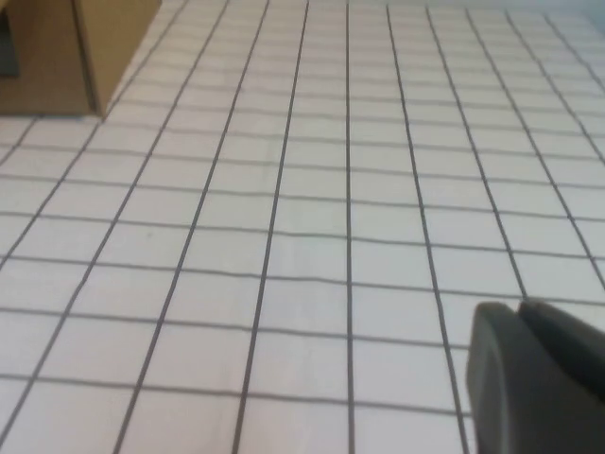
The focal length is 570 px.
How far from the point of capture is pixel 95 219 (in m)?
0.340

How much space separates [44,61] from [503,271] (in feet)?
1.093

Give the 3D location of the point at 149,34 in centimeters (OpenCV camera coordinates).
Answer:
(-14.2, -19.6, 56.5)

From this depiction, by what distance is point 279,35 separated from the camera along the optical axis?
1.901ft

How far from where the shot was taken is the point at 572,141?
1.436 ft

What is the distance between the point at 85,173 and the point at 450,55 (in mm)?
365

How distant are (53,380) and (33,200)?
0.462 ft

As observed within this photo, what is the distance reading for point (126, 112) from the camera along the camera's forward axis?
44.3 cm

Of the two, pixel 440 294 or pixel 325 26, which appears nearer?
pixel 440 294

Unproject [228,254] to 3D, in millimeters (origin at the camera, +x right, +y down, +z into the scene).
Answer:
(-38, 12, 321)

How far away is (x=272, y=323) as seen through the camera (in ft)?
0.930

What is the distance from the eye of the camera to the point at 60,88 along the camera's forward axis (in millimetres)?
416

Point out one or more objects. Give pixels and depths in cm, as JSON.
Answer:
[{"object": "table", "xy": [312, 218], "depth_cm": 35.1}, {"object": "brown cardboard box", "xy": [113, 39], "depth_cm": 45.7}]

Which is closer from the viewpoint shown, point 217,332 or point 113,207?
point 217,332

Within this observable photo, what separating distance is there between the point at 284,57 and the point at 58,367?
37.1 cm

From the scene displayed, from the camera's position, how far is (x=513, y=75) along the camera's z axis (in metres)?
0.527

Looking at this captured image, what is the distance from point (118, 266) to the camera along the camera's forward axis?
311 millimetres

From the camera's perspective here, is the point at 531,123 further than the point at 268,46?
No
